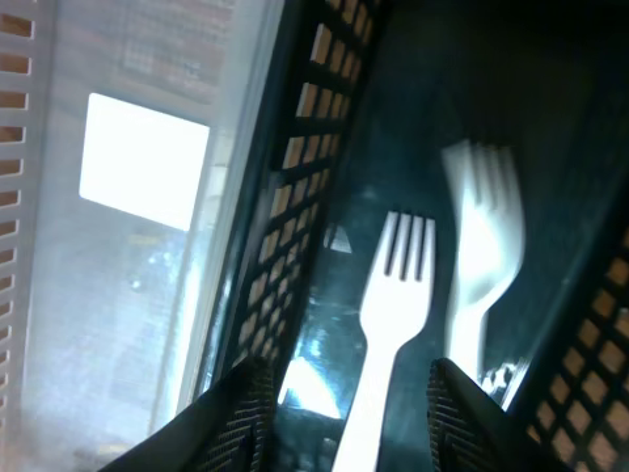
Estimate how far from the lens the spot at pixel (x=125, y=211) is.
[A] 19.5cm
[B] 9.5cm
A

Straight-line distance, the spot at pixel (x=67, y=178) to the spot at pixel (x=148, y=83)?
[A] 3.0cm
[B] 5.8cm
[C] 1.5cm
B

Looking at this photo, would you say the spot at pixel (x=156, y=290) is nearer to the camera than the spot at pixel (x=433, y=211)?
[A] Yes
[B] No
B

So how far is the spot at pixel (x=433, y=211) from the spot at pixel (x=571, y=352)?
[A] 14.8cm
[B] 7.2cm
B

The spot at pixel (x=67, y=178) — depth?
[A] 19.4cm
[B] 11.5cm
A

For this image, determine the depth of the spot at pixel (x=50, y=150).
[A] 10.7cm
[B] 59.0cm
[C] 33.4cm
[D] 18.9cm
D

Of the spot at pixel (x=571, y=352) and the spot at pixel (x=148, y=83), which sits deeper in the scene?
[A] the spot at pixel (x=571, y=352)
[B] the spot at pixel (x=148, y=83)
B

